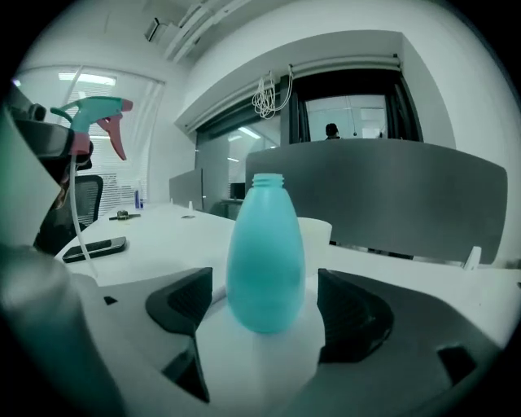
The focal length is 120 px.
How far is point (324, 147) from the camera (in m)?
0.24
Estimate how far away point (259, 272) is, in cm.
7.8
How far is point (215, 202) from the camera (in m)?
1.61
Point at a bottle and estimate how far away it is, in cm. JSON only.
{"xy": [264, 283], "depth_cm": 7.7}
